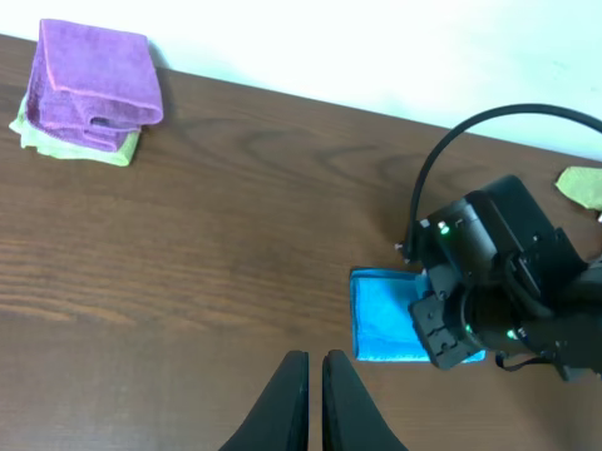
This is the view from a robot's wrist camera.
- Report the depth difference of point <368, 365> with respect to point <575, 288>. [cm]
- 26.4 centimeters
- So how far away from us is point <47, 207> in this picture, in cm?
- 45.7 centimeters
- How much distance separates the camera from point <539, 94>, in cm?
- 63.3 centimeters
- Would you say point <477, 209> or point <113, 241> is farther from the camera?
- point <113, 241>
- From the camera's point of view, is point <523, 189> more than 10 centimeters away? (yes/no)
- yes
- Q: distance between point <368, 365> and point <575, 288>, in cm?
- 30.4 centimeters
